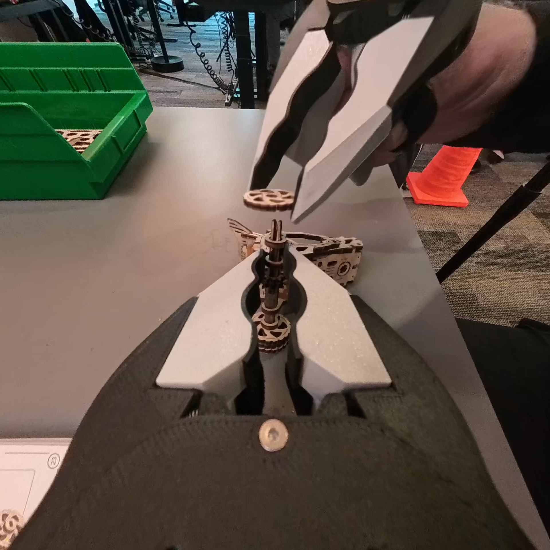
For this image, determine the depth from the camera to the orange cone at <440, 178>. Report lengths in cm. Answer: approximately 128.5 centimeters
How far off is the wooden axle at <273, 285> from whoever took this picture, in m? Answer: approximately 0.141 meters
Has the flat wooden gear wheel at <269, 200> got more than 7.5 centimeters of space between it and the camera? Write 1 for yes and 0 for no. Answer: 1
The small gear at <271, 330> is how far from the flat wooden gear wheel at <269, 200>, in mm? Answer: approximately 90 millimeters
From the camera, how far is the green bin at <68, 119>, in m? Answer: approximately 0.369 meters
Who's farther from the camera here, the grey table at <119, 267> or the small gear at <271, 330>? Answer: the grey table
